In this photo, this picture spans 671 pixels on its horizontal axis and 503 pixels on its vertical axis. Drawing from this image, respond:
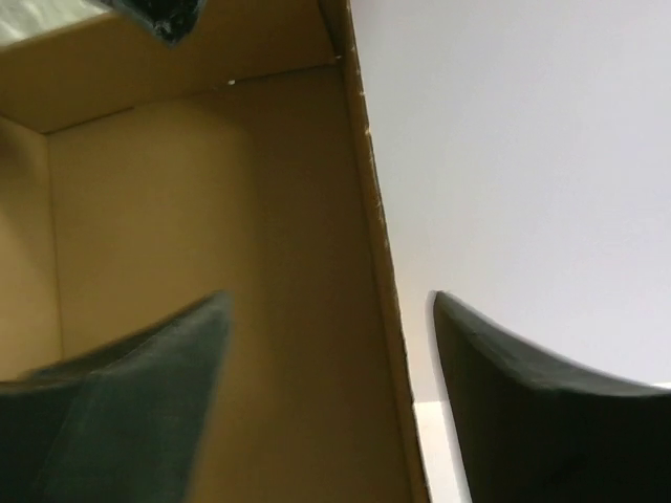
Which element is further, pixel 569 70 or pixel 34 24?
pixel 569 70

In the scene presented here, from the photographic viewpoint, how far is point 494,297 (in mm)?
718

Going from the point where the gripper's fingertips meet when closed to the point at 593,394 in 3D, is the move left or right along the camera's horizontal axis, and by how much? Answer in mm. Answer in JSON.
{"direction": "right", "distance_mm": 38}

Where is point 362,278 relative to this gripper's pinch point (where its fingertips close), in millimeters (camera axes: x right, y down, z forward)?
(14, -4, 50)

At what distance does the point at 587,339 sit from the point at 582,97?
409 mm

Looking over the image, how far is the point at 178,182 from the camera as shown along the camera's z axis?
8.72 inches

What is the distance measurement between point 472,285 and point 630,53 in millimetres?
397

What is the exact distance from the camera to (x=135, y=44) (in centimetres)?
18.7

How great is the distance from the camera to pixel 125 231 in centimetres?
22.5

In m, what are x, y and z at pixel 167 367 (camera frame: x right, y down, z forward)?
(-0.041, 0.028, 0.096)

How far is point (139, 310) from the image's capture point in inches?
8.68

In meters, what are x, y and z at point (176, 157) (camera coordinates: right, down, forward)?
(-0.090, -0.050, 0.223)

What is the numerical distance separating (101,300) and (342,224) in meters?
0.141

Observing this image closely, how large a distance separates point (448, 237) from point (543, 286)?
183 mm

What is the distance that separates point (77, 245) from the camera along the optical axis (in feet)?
0.755

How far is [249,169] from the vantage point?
21.5 cm

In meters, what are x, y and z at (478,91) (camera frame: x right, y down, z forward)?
(0.194, -0.226, 0.589)

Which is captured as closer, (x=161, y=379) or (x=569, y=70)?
(x=161, y=379)

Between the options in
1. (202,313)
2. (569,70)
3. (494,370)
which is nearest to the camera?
(494,370)

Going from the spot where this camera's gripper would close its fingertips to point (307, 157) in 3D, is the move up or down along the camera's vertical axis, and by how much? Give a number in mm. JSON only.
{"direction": "up", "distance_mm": 65}

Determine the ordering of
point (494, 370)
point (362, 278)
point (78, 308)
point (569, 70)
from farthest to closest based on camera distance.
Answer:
point (569, 70)
point (78, 308)
point (362, 278)
point (494, 370)

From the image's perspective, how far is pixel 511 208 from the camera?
2.132 ft

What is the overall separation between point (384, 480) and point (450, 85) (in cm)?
54.6

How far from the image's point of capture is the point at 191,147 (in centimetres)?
22.2

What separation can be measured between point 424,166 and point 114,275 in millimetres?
514

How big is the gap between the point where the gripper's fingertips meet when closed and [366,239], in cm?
5.8
